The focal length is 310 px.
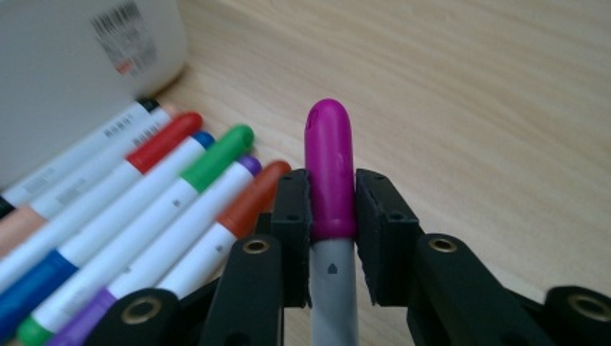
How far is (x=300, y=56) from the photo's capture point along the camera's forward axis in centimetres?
23.1

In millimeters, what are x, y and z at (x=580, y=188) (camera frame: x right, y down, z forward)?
(151, 8, 171)

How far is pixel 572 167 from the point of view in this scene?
178 mm

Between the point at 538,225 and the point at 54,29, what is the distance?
24.8 centimetres

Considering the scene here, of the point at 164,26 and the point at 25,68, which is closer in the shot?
the point at 25,68

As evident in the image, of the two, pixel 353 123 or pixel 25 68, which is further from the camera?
pixel 353 123

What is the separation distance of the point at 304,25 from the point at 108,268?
216mm

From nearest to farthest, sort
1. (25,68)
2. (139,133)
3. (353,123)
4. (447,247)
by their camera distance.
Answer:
(447,247) < (25,68) < (139,133) < (353,123)

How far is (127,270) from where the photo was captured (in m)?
0.14

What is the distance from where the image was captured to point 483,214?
164mm

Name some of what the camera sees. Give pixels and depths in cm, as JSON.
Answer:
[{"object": "magenta-capped grey marker", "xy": [329, 173], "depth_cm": 9.8}]

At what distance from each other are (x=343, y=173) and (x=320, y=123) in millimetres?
22

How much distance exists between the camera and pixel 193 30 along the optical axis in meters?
0.25

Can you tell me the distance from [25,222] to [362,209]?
0.16 meters

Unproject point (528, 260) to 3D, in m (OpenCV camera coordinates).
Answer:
(0.108, 0.042, 0.151)

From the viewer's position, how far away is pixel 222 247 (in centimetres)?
14.3

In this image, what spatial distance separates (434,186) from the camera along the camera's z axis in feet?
0.57

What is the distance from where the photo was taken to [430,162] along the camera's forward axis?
181 mm
